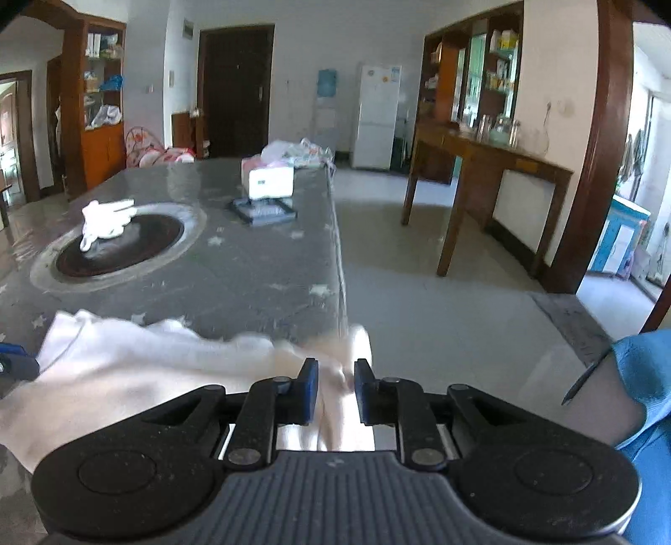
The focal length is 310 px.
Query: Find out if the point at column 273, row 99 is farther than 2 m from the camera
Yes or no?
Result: yes
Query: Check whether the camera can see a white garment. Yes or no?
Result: yes
